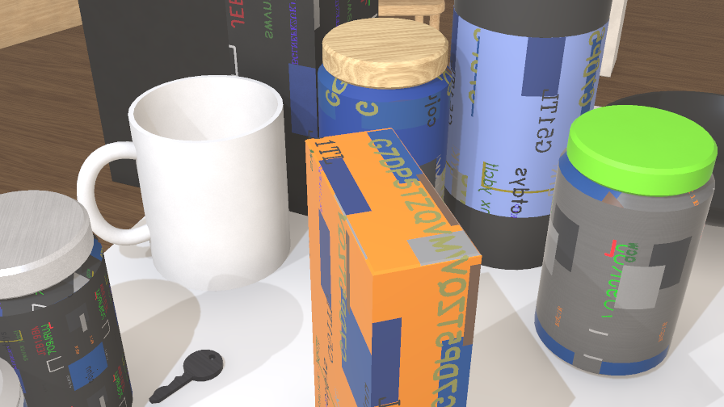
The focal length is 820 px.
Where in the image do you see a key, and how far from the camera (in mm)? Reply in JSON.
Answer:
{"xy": [193, 371], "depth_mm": 439}

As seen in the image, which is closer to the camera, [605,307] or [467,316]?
[467,316]

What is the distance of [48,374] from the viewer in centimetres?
35.5

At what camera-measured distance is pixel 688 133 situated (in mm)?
398

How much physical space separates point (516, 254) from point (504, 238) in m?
0.015

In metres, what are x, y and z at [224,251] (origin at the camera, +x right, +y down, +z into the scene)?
(-0.082, 0.028, 0.486)

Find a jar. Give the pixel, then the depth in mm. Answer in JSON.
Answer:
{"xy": [623, 237], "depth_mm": 387}

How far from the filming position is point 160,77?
2.106 metres

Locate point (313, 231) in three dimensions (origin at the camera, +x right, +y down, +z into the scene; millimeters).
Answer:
(-20, 11, 334)

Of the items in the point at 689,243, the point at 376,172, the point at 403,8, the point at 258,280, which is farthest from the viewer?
the point at 403,8

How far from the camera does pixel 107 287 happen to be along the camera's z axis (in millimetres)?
375

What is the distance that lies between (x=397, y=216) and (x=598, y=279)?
0.169 meters

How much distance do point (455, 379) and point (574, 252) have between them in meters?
0.146

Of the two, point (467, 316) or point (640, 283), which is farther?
point (640, 283)

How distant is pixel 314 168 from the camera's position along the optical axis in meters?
0.312

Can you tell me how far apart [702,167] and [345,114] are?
0.180 m

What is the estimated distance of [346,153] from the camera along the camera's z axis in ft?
1.023

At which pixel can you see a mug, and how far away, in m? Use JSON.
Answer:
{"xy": [204, 184], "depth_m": 0.459}

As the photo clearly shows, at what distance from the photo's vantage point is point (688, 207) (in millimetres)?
379

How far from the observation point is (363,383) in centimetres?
28.8
